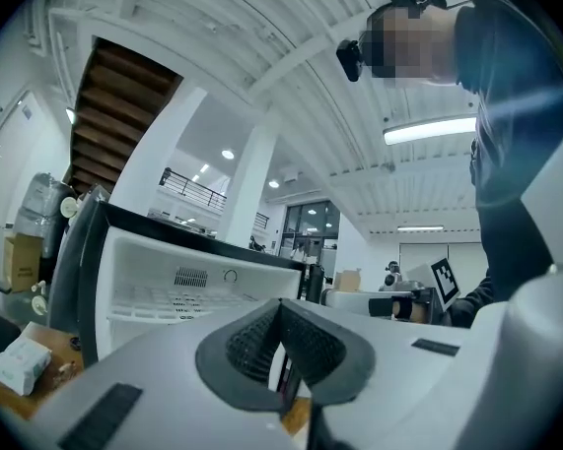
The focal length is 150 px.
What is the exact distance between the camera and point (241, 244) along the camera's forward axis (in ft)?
3.901

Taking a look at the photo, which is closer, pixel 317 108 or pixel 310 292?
pixel 310 292

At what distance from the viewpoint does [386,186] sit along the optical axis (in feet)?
8.028

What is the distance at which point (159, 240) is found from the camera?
14.5 cm

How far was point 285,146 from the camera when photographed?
1.810 metres

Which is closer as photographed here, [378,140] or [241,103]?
[241,103]

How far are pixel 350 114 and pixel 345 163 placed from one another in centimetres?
91.8

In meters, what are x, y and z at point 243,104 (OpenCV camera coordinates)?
(-0.395, -1.275, 1.301)

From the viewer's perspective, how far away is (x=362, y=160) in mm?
2083

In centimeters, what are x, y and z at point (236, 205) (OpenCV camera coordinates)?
(-36.7, -16.2, 117.2)

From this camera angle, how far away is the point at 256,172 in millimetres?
1337

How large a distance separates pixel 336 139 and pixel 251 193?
58.11 inches

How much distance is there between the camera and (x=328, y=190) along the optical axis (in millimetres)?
2643

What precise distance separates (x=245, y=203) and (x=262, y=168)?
417mm

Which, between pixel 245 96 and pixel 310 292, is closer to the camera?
pixel 310 292

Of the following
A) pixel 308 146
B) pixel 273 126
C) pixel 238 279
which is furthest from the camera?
pixel 308 146

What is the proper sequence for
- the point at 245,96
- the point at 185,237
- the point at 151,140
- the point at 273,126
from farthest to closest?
the point at 273,126 > the point at 245,96 > the point at 151,140 > the point at 185,237

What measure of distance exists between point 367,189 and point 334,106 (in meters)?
1.840

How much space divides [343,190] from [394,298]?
3.144 meters

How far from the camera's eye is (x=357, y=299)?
0.595 ft

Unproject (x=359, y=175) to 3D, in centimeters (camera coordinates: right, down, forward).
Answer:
(130.6, -83.0, 229.1)

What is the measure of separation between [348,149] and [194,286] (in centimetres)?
238.4

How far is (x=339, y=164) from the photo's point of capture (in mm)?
2327
